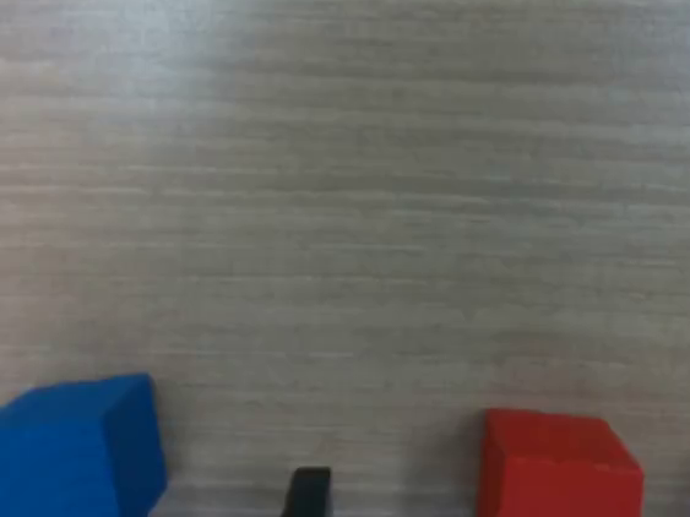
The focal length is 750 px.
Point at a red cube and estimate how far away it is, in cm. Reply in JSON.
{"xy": [559, 464], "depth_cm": 13.3}
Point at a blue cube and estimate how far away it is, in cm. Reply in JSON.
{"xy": [80, 447], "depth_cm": 13.2}
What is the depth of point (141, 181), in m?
0.155
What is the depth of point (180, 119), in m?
0.154
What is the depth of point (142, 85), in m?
0.154
